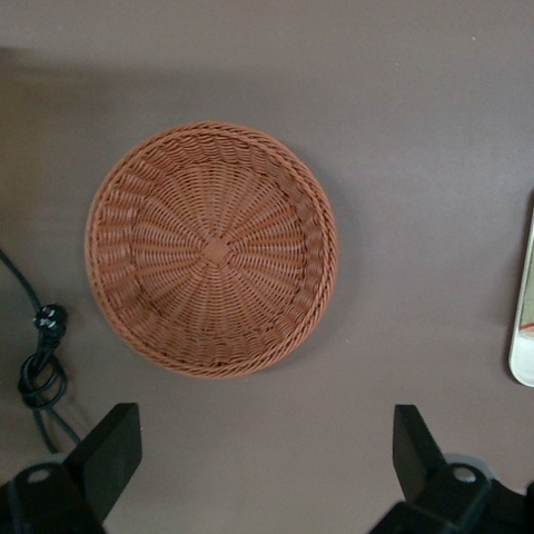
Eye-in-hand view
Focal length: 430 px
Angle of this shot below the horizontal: 82°
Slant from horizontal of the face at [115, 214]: 55°
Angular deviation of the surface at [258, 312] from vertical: 83°
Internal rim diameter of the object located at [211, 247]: 0.274m
